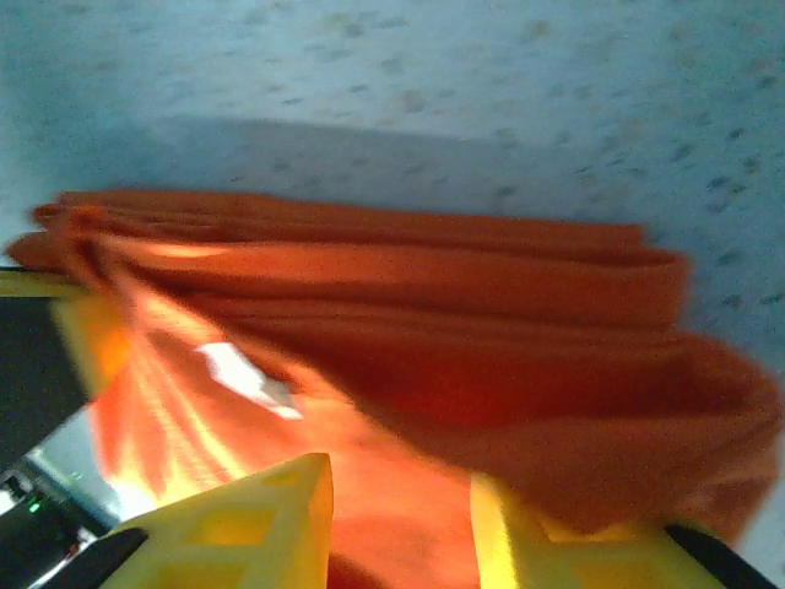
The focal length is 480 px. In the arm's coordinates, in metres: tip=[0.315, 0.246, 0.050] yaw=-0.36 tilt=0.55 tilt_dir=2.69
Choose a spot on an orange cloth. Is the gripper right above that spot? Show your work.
Orange cloth: at (445, 346)
Where the gripper would land: (428, 444)
Gap right in the picture ≈ -0.003 m
Gap up in the picture ≈ 0.018 m
Picture right, in the arm's axes = (cos(yaw), sin(yaw)) = (cos(-0.36), sin(-0.36)) = (0.936, -0.352)
Picture up, in the arm's axes = (-sin(yaw), cos(yaw)) = (0.352, 0.936)
Move = gap right × picture right + gap up × picture up = -0.003 × (0.936, -0.352) + 0.018 × (0.352, 0.936) = (0.004, 0.018) m
Target = tip + move = (0.315, 0.246) + (0.004, 0.018) = (0.319, 0.264) m
Distance to move = √(0.004² + 0.018²) = 0.018 m
Lined up (within 0.02 m)? 0.018 < 0.02, so yes
